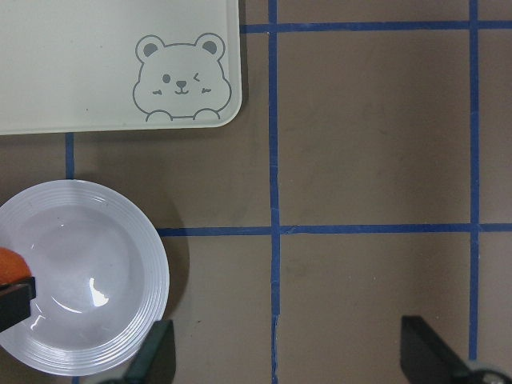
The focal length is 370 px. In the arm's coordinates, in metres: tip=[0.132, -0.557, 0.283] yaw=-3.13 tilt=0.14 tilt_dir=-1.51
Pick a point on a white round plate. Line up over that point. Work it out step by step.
White round plate: pixel (91, 248)
Going straight down, the gripper lands at: (270, 248)
Gap right in the picture ≈ -0.213 m
Gap up in the picture ≈ 0.005 m
Picture right, in the arm's axes = (cos(yaw), sin(yaw)) = (cos(-3.13), sin(-3.13)) = (-1.000, -0.012)
Picture up, in the arm's axes = (-sin(yaw), cos(yaw)) = (0.012, -1.000)
Move = gap right × picture right + gap up × picture up = -0.213 × (-1.000, -0.012) + 0.005 × (0.012, -1.000) = (0.213, -0.002) m
Target = tip + move = (0.132, -0.557) + (0.213, -0.002) = (0.345, -0.559) m
Length of the move = √(0.213² + (-0.002)²) = 0.213 m
Lined up before moving (within 0.02 m)? 0.213 ≥ 0.02, so no
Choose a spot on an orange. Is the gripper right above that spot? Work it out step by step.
Orange: pixel (14, 270)
Going straight down, the gripper lands at: (270, 248)
Gap right in the picture ≈ -0.223 m
Gap up in the picture ≈ 0.002 m
Picture right, in the arm's axes = (cos(yaw), sin(yaw)) = (cos(-3.13), sin(-3.13)) = (-1.000, -0.012)
Picture up, in the arm's axes = (-sin(yaw), cos(yaw)) = (0.012, -1.000)
Move = gap right × picture right + gap up × picture up = -0.223 × (-1.000, -0.012) + 0.002 × (0.012, -1.000) = (0.223, 0.001) m
Target = tip + move = (0.132, -0.557) + (0.223, 0.001) = (0.355, -0.556) m
Length of the move = √(0.223² + 0.001²) = 0.223 m
Lined up (within 0.02 m)? 0.223 ≥ 0.02, so no
